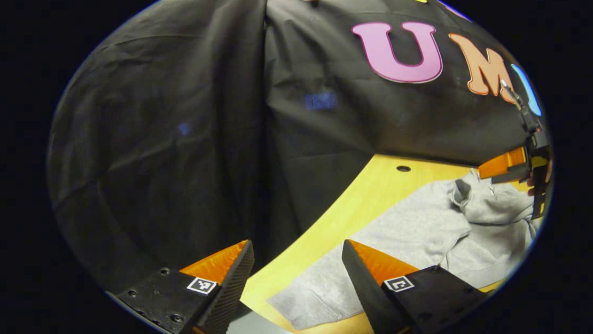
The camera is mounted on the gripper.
How much distance separates the camera from the point at 374,265?
8.9 centimetres

How much distance separates the camera from the sweatshirt @ 410,243?
23.4 centimetres

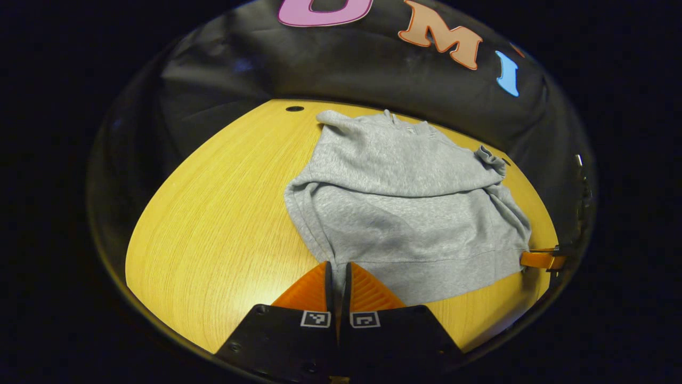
How much distance separates the camera from the black cloth wall @ 346,69?
38.2 centimetres

How much distance separates the camera from the point at 195,213?
15.6 centimetres

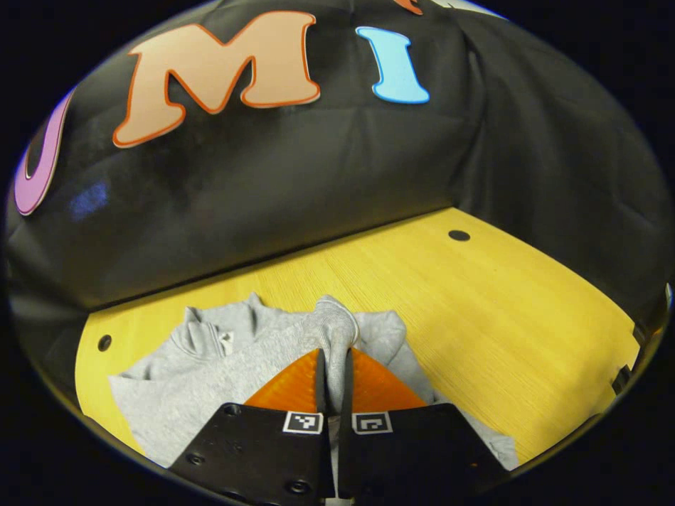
How much distance separates the camera from the point at 189,251?
34.5 centimetres

How much distance separates the camera from the grey garment @ 204,372?
20.8 centimetres

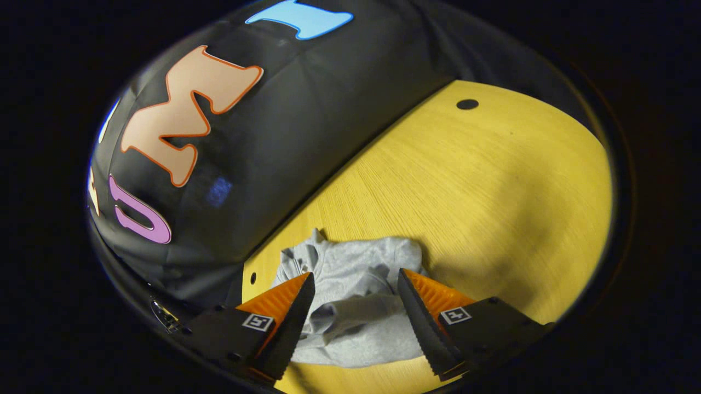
How much distance separates the camera from the yellow table @ 493,192?
18.2 centimetres

How much distance separates the camera from the point at 356,89?
28.8 centimetres

